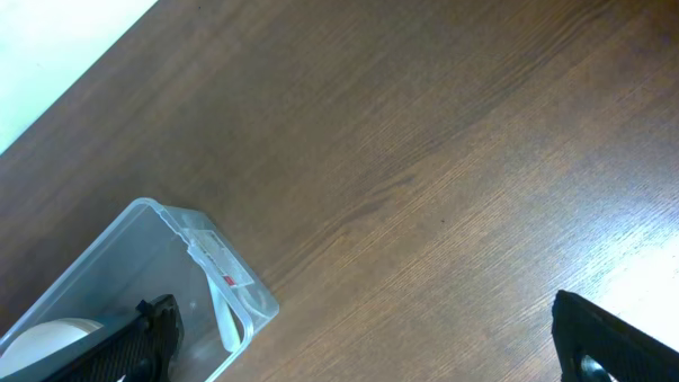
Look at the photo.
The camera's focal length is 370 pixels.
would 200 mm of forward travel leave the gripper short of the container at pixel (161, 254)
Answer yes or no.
yes
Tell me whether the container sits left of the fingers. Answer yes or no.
yes
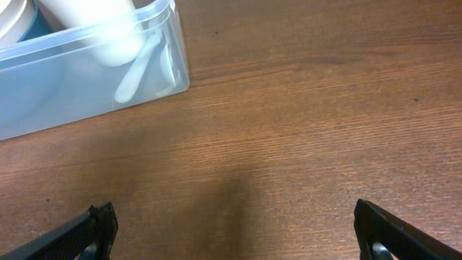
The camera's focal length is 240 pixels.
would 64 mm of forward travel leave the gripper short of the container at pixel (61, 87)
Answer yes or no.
yes
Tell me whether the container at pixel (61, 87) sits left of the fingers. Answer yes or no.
yes
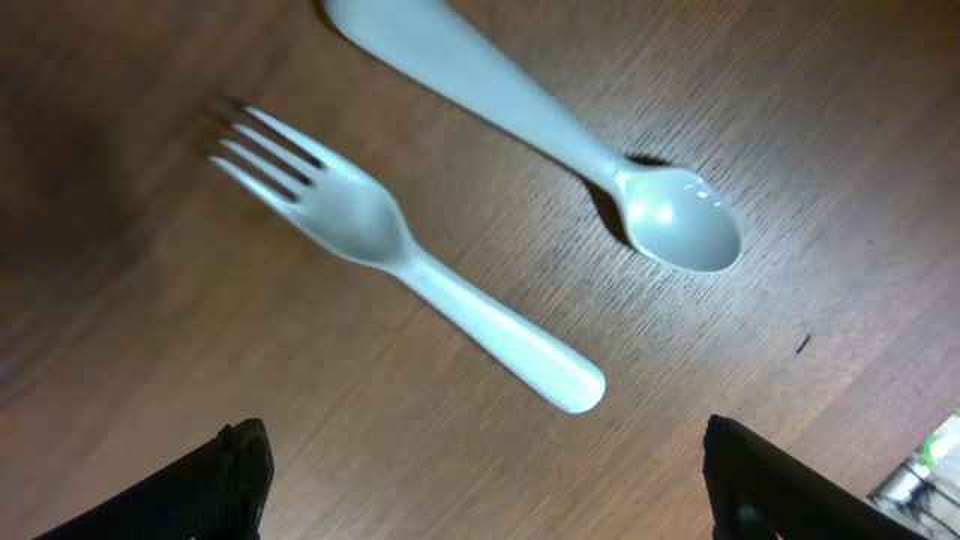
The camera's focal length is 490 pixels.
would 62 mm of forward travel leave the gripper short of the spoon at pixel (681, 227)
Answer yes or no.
yes
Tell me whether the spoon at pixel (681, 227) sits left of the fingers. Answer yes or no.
no
